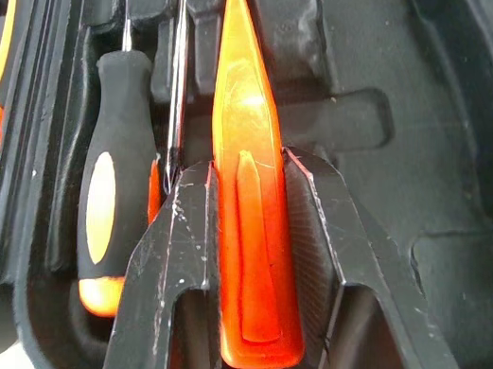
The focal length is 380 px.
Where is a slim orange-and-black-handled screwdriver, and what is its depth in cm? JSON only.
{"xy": [106, 205], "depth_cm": 10.3}
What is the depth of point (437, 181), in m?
0.102
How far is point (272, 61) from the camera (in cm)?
11.1
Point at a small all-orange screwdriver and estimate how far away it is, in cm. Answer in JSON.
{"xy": [248, 205], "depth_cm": 8.3}
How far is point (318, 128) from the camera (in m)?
0.115
